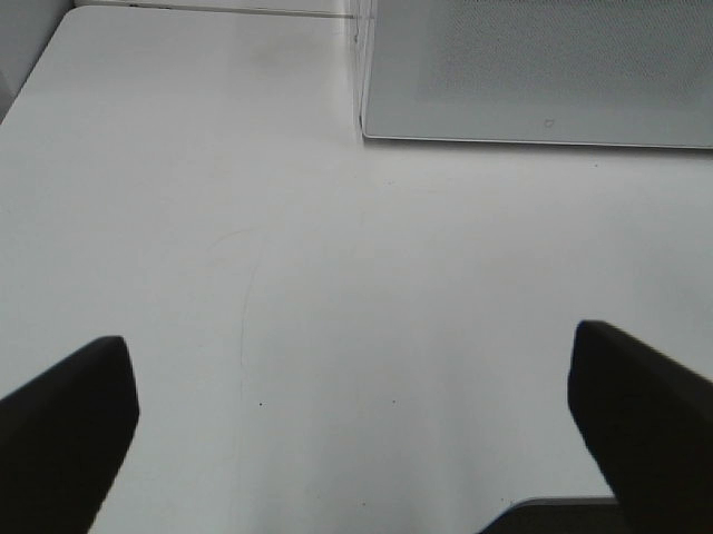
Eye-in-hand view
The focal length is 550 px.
Estimate the left/right move needed to align the gripper with the microwave seen at x=504, y=71. Answer in millimeters. Best guess: 137 millimetres right.
camera to the microwave seen at x=504, y=71 distance pls
Answer in millimeters. It's about 485 millimetres away.
quick one: wrist camera frame, up or down for the fingers to point at the microwave seen at x=504, y=71 It has to go up to point at the microwave seen at x=504, y=71.
